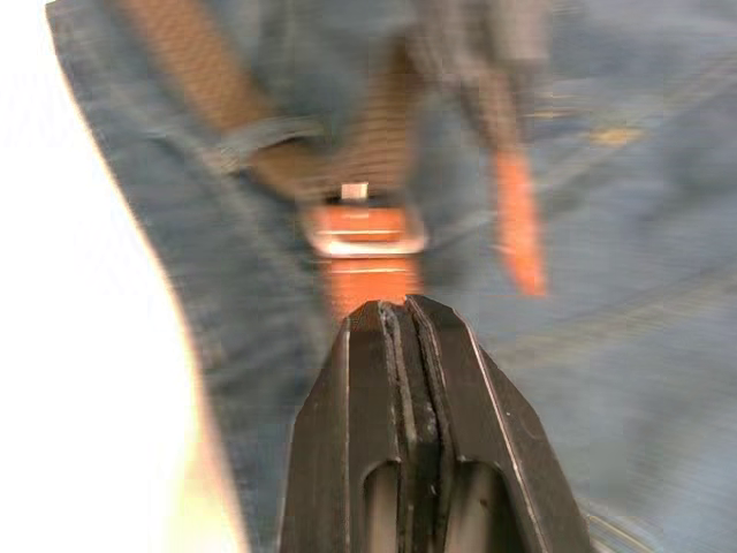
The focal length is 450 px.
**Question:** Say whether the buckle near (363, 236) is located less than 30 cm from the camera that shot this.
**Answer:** yes

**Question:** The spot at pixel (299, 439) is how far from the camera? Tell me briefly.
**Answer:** Looks like 6 cm.

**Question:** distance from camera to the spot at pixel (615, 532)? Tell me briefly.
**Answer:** Estimated at 11 cm.

